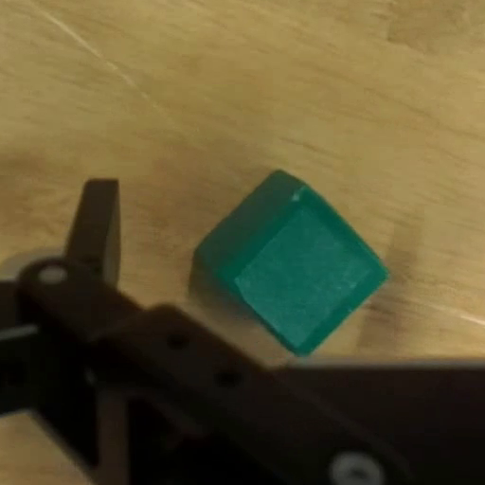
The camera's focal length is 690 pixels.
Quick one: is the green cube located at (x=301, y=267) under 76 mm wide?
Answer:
Yes.
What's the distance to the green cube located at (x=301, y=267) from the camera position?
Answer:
6.6 in.
